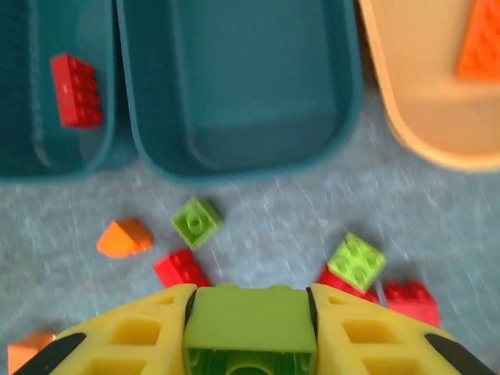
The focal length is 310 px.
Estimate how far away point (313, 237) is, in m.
0.260
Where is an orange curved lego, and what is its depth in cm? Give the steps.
Position in the image: (126, 237)
Opposite edges: (119, 220), (128, 256)
Size in the image = sqrt((128 - 119)^2 + (256 - 220)^2) = 37 px
True size: about 3.4 cm
Distance = focal length * true size / size in the image = 310 * 3.4 / 37 = 28.5 cm
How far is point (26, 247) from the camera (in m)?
0.345
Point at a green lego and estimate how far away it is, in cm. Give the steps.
Position in the image: (197, 222)
Opposite edges: (181, 235), (212, 207)
Size in the image = sqrt((212 - 181)^2 + (235 - 207)^2) = 42 px
True size: about 3.7 cm
Distance = focal length * true size / size in the image = 310 * 3.7 / 42 = 27.3 cm
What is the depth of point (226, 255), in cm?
28.1
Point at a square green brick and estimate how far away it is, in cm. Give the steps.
Position in the image: (356, 262)
Opposite edges: (337, 249), (376, 275)
Size in the image = sqrt((376 - 337)^2 + (275 - 249)^2) = 47 px
True size: about 3.4 cm
Distance = focal length * true size / size in the image = 310 * 3.4 / 47 = 22.4 cm
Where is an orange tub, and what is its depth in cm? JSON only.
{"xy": [443, 116], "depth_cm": 22.8}
